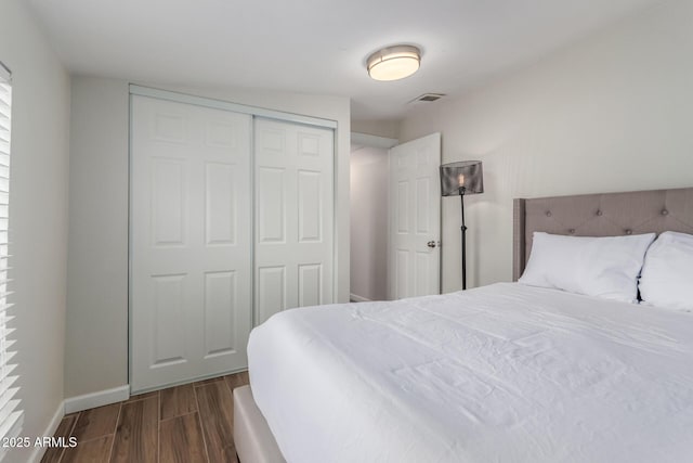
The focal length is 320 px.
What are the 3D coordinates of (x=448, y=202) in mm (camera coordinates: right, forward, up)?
(990, 3125, 283)

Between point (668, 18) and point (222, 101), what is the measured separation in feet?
9.22

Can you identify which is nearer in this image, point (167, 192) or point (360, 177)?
point (167, 192)

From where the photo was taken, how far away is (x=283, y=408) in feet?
3.34

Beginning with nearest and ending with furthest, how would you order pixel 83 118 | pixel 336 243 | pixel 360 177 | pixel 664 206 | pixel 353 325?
pixel 353 325 → pixel 664 206 → pixel 83 118 → pixel 336 243 → pixel 360 177

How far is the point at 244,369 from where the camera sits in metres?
2.60

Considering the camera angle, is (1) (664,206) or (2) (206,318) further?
(2) (206,318)

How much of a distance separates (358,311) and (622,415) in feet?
3.11

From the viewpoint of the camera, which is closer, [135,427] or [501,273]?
[135,427]

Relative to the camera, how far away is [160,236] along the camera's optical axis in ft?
7.54

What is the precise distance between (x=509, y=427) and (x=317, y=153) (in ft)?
8.44

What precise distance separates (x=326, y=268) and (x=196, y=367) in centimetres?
127

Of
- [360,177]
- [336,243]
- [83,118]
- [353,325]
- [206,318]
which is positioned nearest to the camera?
[353,325]

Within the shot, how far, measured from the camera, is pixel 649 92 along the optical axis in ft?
6.08

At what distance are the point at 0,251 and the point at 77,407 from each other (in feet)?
4.27

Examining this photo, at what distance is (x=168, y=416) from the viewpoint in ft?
6.42

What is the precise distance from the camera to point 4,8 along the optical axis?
1.26m

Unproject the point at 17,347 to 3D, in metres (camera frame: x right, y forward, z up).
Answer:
(-1.41, 1.38, -0.50)

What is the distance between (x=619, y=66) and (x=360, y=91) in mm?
1753

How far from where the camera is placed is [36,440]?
157cm

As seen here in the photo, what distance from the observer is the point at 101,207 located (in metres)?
2.10

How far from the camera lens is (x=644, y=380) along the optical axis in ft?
2.66

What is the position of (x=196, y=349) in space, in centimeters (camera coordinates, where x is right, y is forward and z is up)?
(-113, 242, -89)
